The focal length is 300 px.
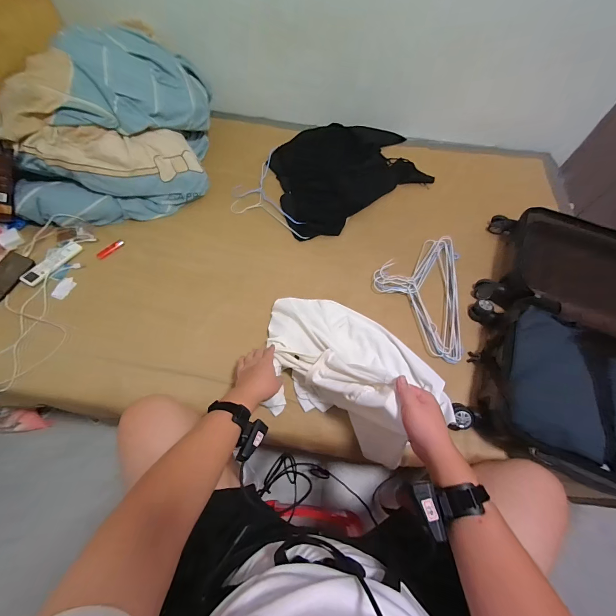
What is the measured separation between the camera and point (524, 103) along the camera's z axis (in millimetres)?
1036

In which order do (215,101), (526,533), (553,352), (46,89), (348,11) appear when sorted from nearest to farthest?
(526,533) → (553,352) → (46,89) → (348,11) → (215,101)

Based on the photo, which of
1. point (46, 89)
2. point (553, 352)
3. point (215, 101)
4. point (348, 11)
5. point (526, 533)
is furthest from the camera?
point (215, 101)

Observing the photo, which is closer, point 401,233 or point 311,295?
point 311,295

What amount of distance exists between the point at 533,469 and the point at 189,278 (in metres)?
0.914

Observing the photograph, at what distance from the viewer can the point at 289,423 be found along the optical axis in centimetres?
70.2

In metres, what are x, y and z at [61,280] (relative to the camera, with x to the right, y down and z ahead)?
(-0.672, -0.076, 0.813)

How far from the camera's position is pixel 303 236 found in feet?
3.085

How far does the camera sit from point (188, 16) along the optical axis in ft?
3.429

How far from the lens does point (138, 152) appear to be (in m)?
0.871

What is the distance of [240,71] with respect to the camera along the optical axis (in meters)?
1.140

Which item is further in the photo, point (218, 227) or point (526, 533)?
point (218, 227)

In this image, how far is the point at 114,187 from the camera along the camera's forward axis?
877mm

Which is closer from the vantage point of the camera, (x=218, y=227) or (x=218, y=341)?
(x=218, y=341)

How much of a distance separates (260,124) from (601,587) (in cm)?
207.8

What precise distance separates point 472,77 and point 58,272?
1.449 metres

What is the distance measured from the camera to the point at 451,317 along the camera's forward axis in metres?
0.805

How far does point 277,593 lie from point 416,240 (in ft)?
2.902

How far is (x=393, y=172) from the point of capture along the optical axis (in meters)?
1.059

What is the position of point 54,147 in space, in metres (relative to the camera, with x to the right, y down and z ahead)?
(-0.691, -0.436, 0.811)

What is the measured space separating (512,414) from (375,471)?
0.533 metres

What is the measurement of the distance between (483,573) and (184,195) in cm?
109.7

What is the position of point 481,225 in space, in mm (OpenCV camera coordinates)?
(568, -271, 973)
